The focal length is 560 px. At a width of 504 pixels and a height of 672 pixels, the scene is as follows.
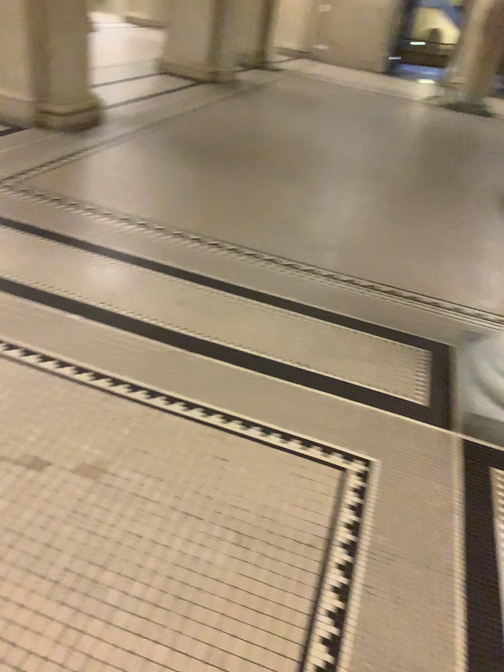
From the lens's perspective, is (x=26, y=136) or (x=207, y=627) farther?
(x=26, y=136)

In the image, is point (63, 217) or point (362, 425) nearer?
point (362, 425)

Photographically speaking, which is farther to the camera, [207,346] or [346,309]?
[346,309]

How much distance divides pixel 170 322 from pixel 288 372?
0.63m

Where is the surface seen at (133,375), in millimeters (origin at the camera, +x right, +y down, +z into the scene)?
(-479, 190, 2279)

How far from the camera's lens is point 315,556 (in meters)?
1.67

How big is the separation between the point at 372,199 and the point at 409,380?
8.72 feet

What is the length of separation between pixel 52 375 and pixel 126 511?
2.44 ft

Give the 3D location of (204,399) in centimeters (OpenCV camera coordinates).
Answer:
(-18, 28, 221)

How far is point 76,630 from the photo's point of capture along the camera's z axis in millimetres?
1381

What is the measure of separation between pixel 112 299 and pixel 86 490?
1.22 m

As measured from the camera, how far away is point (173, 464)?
1902mm

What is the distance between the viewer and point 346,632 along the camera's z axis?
4.85 feet

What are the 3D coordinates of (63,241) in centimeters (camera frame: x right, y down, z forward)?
(-109, -51, 324)

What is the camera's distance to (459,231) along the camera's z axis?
452 cm

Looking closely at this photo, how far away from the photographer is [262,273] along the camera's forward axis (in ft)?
10.7

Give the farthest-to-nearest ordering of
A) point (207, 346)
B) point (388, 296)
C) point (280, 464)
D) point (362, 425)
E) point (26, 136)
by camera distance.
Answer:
point (26, 136), point (388, 296), point (207, 346), point (362, 425), point (280, 464)

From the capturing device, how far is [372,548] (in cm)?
173

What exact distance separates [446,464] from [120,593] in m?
1.26

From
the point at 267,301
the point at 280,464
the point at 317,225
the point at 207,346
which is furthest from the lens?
the point at 317,225

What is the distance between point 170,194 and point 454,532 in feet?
10.2

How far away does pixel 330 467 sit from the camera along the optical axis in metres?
2.00

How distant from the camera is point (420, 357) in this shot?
274cm
